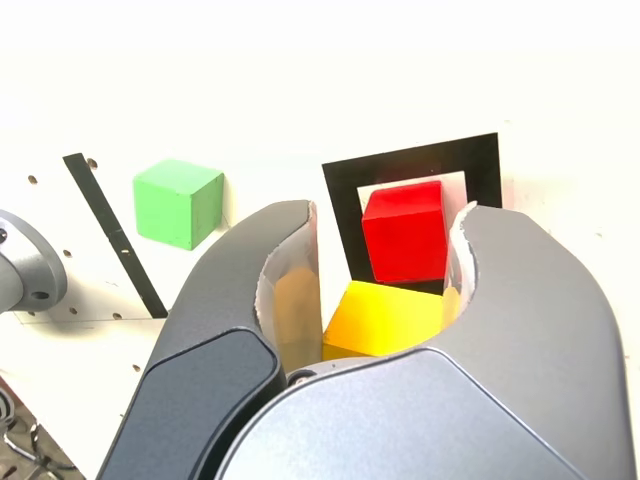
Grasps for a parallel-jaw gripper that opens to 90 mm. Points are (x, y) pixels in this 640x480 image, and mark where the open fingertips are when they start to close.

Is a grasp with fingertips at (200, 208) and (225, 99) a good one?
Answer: No

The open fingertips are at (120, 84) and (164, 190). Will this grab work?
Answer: No

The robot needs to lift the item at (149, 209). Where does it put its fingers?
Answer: [[144, 153], [238, 222]]

